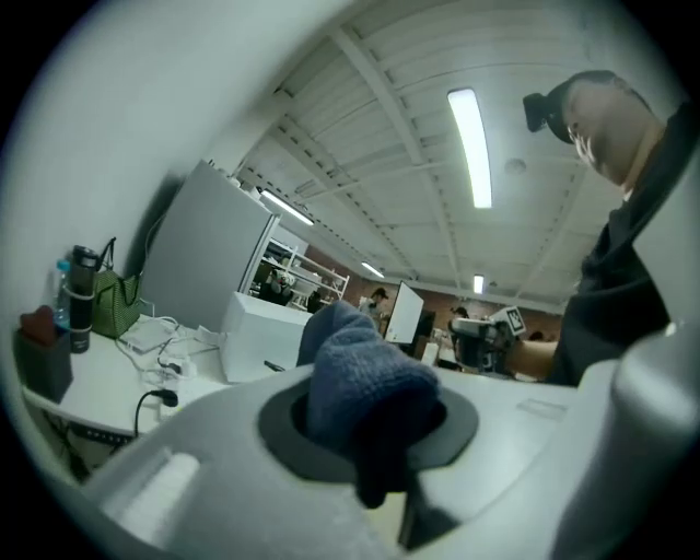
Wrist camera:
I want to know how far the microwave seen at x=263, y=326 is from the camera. Roughly 0.46 m from the viewpoint.
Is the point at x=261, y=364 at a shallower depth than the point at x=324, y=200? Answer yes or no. Yes.
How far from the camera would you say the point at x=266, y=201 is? Looks like 3.18 m.
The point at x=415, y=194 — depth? The depth is 2.15 m.
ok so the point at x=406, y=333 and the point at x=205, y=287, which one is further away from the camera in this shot I'd go with the point at x=406, y=333.
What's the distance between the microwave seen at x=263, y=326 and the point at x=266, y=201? They're about 3.72 m apart.
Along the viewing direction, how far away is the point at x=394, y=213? Approximately 2.80 m.
